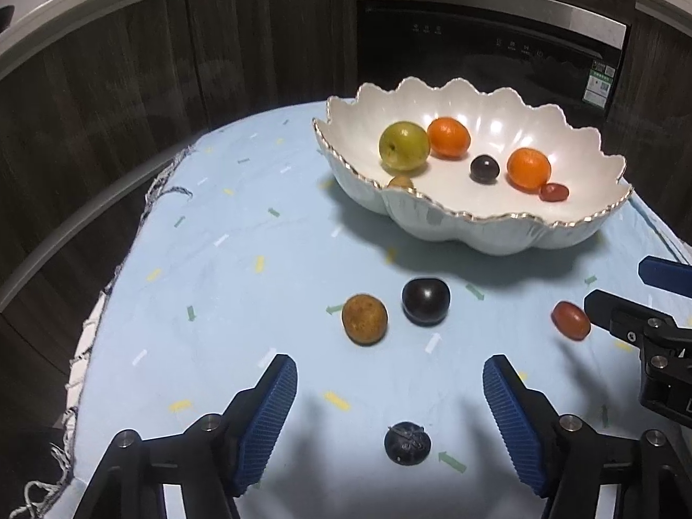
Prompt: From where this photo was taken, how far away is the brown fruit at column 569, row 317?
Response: ~180 millimetres

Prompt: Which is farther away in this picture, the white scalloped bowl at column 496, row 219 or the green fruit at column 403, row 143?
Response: The green fruit

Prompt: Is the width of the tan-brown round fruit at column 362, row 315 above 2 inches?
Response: No

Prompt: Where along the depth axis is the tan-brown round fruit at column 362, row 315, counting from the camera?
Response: ~172 millimetres

